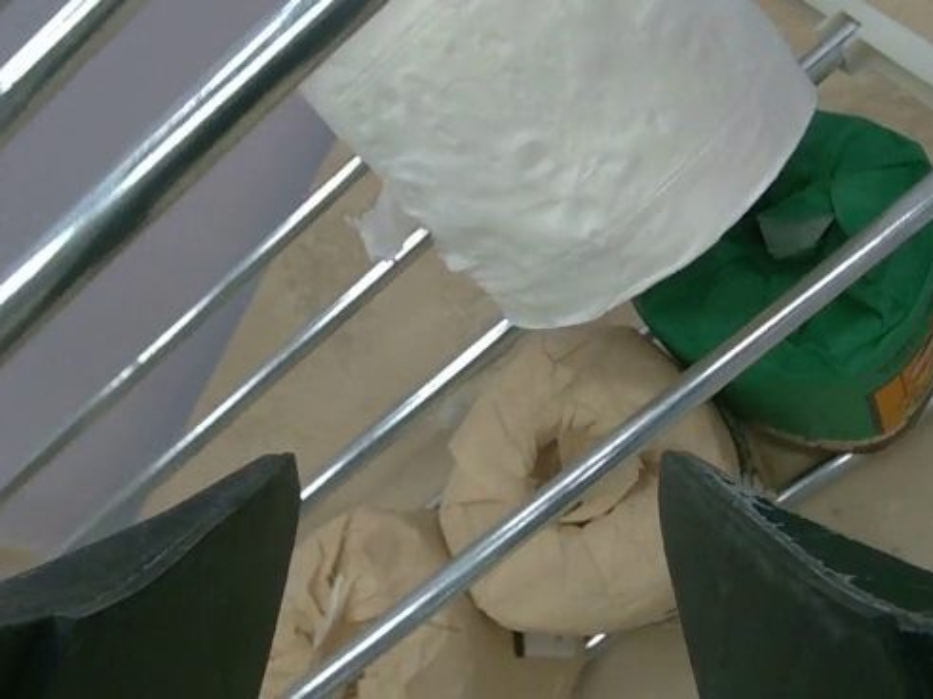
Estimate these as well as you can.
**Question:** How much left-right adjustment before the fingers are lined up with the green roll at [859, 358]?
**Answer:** Right 0.121 m

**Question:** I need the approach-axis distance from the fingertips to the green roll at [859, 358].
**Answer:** 0.085 m

